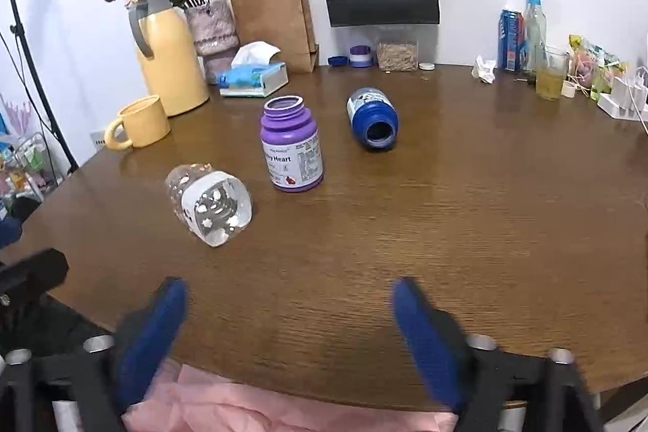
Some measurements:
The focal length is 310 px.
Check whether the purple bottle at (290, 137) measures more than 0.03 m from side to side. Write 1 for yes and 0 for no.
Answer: 1
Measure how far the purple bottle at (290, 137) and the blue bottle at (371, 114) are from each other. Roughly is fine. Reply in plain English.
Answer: ~0.12 m
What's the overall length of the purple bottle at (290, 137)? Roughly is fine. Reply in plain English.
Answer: 0.11 m.
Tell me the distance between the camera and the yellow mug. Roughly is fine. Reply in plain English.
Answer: Around 0.54 m.
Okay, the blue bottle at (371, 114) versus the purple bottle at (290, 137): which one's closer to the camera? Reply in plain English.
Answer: That's the purple bottle.
